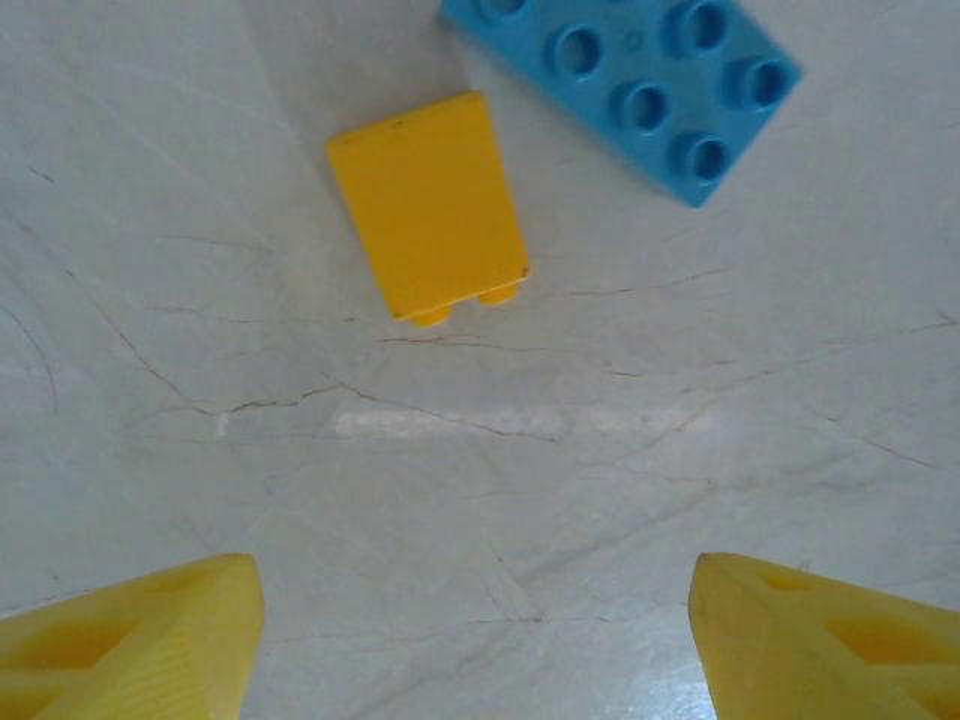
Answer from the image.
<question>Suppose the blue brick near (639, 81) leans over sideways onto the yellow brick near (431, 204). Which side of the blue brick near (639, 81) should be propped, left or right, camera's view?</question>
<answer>left</answer>
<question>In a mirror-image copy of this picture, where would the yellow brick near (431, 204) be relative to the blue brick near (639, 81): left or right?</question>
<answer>right</answer>
